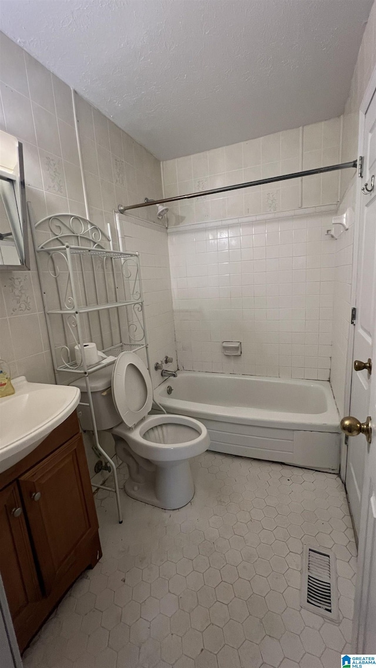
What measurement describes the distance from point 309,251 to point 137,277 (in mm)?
1393

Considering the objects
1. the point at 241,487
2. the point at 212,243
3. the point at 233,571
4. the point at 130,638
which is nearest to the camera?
the point at 130,638

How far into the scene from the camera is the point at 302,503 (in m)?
1.57

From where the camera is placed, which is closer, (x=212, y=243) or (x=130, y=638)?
(x=130, y=638)

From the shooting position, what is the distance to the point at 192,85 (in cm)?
156

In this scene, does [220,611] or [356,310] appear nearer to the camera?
[220,611]

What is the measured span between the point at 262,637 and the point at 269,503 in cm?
63

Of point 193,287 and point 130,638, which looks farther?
point 193,287

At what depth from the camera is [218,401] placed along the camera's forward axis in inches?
104

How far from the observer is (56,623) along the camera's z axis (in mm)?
1076

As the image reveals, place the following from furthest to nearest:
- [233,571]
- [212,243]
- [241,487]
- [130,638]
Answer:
1. [212,243]
2. [241,487]
3. [233,571]
4. [130,638]

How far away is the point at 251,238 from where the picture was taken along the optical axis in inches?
93.0

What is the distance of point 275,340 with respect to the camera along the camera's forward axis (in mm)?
2445

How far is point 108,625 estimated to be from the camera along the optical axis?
1062 millimetres

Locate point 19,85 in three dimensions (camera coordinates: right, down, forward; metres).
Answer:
(-0.77, -1.14, 1.26)

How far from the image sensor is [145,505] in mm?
1628

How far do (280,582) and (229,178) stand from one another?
2.65m

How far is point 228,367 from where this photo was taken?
265 cm

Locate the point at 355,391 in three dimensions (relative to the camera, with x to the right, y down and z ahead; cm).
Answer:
(84, 29, 138)

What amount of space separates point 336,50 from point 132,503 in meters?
2.68

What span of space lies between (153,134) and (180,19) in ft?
2.97

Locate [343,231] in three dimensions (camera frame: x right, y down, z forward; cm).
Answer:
(100, -66, 177)

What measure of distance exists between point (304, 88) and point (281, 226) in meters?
0.85
